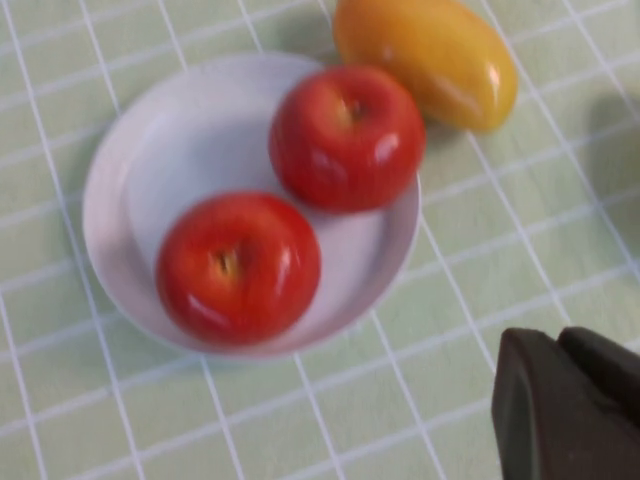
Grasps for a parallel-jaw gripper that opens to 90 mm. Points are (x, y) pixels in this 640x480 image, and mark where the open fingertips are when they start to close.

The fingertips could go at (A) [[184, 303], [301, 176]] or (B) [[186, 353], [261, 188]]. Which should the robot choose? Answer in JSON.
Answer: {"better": "B", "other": "finger_hits_object"}

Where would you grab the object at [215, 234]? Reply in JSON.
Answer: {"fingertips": [[162, 325], [319, 225]]}

